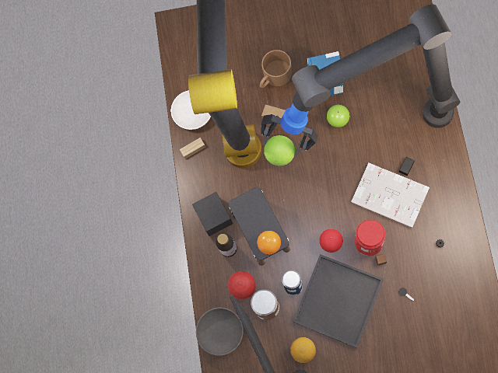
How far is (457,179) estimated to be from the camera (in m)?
2.55

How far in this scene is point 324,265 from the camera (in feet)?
8.27

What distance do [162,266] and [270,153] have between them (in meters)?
1.25

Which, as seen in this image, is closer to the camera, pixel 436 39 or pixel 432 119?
pixel 436 39

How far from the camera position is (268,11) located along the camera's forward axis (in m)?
2.77

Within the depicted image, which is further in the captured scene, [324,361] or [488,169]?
[488,169]

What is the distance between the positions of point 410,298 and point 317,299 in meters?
0.27

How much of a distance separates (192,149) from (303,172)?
34.8 centimetres

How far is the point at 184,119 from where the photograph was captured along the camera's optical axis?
2689 mm

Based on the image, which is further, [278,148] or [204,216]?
[204,216]

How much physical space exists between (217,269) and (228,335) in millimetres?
200

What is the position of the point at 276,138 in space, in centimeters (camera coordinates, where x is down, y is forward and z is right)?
(-12.8, 228.6, 7.4)

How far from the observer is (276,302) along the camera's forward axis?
2.40m

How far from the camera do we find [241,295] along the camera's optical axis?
96.94 inches

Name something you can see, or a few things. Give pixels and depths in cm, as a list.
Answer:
- block (406, 166): 256.1 cm

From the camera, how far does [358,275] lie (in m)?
2.50

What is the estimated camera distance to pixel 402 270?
98.29 inches

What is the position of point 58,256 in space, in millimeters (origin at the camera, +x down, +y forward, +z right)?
(284, 3441, -766)
